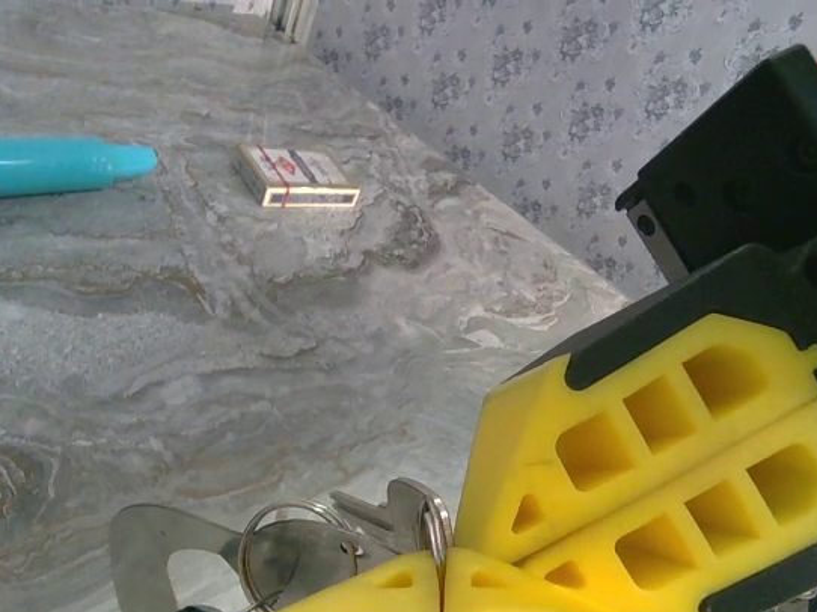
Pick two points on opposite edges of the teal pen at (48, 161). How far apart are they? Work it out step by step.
Actual span ≈ 3.3 cm
Edge pixels: (48, 137), (48, 193)
Span in the image = 193 - 137 = 56 px
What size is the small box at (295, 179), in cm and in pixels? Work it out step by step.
Actual span ≈ 9.6 cm
Edge pixels: (240, 172), (358, 187)
Span in the image = √((358 - 240)² + (187 - 172)²) = 119 px
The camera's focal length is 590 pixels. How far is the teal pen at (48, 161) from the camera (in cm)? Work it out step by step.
Distance = focal length · actual span / span in the image = 590 · 3.3 / 56 = 34.8 cm
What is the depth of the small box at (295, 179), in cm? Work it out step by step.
Distance = focal length · actual span / span in the image = 590 · 9.6 / 119 = 47.6 cm
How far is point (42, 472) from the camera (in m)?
0.256
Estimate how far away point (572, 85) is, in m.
0.650
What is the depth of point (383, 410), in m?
0.367
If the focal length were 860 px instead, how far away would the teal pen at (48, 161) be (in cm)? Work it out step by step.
Distance = focal length · actual span / span in the image = 860 · 3.3 / 56 = 50.7 cm
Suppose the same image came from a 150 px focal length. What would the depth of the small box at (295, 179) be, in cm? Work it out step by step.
Distance = focal length · actual span / span in the image = 150 · 9.6 / 119 = 12.1 cm
